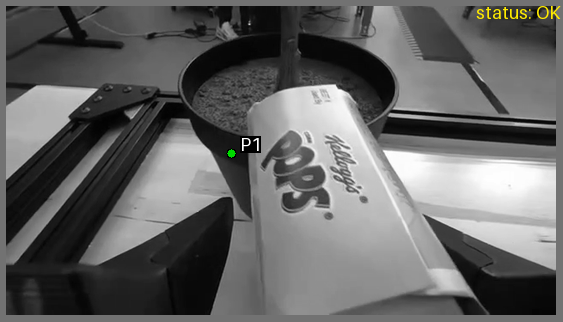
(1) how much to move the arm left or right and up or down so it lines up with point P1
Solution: 3.5cm left, 1.3cm up
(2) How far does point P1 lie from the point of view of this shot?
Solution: 13.5cm
